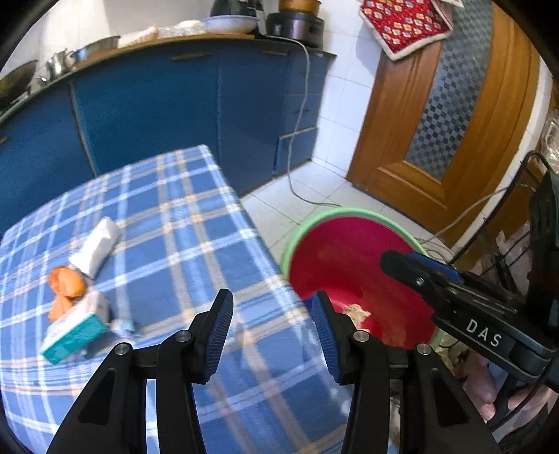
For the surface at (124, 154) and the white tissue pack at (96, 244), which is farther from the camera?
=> The surface at (124, 154).
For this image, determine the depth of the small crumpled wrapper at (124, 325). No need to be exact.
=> 14 centimetres.
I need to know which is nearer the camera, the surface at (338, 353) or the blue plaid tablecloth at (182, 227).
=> The surface at (338, 353).
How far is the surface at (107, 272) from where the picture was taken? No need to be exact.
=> 19 centimetres.
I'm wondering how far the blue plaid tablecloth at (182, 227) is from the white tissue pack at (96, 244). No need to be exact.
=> 11 centimetres.
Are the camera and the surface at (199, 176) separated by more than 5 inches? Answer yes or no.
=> Yes.
